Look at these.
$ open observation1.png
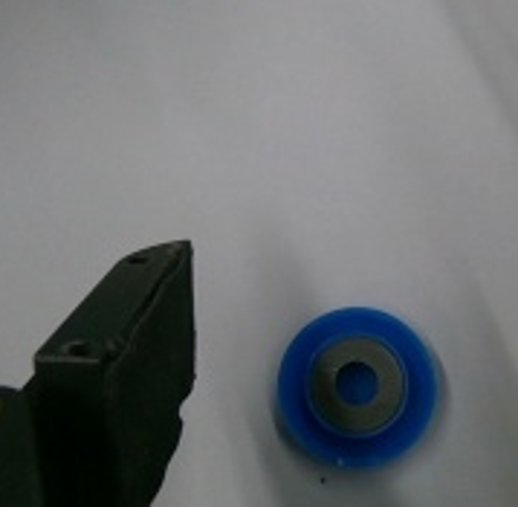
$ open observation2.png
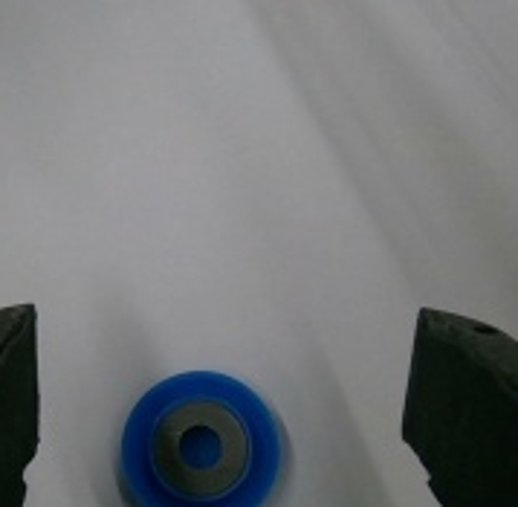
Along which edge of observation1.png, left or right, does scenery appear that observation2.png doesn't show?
Left
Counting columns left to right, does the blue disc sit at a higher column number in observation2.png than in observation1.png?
No
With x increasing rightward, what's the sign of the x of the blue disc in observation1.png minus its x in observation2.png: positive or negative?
Positive
